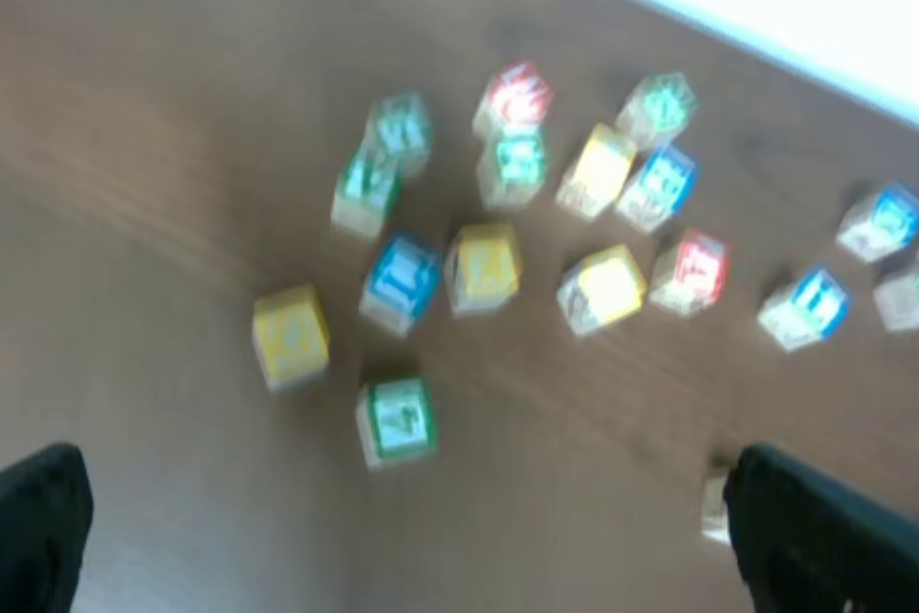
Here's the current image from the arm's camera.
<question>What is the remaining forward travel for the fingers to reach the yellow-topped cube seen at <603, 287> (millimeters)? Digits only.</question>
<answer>249</answer>
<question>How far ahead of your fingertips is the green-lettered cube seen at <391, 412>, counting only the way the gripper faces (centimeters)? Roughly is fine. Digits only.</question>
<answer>18</answer>
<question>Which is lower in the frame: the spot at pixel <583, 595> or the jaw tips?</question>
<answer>The spot at pixel <583, 595>.</answer>
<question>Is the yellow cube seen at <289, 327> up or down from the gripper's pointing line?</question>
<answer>down</answer>
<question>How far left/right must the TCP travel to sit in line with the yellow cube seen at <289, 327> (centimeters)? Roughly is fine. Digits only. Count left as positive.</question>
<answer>6</answer>
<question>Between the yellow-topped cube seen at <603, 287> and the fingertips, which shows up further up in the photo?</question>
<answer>The yellow-topped cube seen at <603, 287>.</answer>
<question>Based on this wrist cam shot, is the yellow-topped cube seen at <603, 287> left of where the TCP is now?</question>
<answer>Nope.</answer>
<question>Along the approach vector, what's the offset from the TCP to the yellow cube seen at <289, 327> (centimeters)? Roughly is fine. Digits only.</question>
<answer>20</answer>
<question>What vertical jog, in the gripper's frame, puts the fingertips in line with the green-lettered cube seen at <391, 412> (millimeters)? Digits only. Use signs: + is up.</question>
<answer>-135</answer>
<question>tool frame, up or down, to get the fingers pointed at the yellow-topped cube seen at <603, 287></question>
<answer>down</answer>
